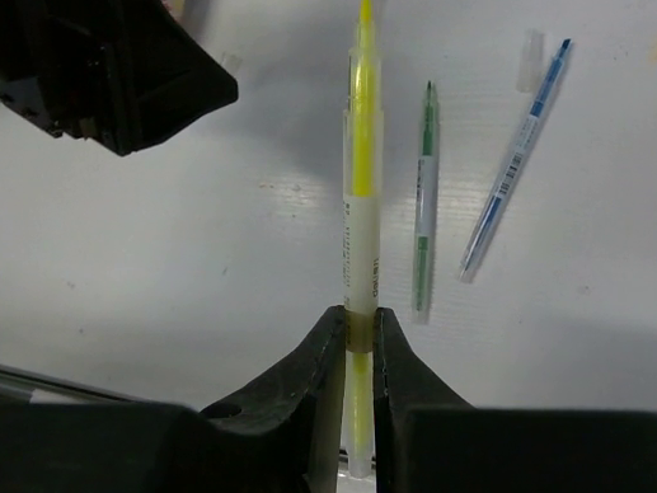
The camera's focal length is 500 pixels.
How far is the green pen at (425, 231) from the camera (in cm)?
30.4
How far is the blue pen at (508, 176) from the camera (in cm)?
27.8
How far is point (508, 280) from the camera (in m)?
0.288
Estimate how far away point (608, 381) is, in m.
0.270
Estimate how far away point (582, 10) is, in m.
0.270
